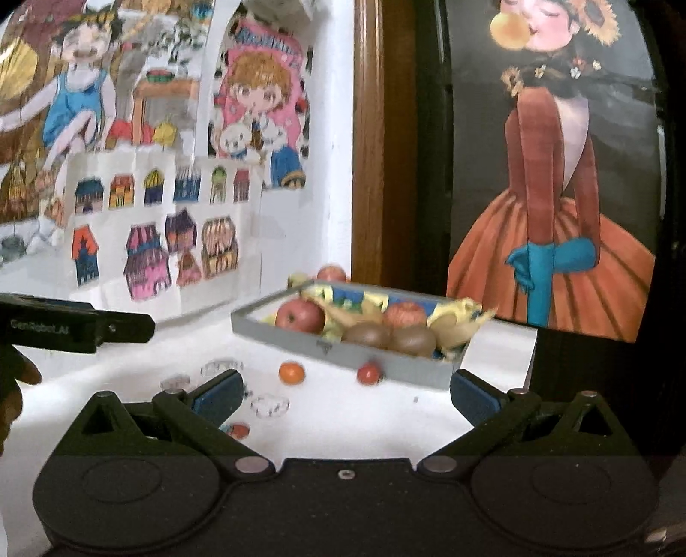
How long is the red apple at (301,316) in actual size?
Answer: 7.0 centimetres
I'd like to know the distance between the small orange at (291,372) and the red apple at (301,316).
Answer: 9.2 centimetres
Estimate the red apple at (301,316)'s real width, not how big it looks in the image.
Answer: 4.6 centimetres
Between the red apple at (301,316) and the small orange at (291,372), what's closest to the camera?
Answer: The small orange
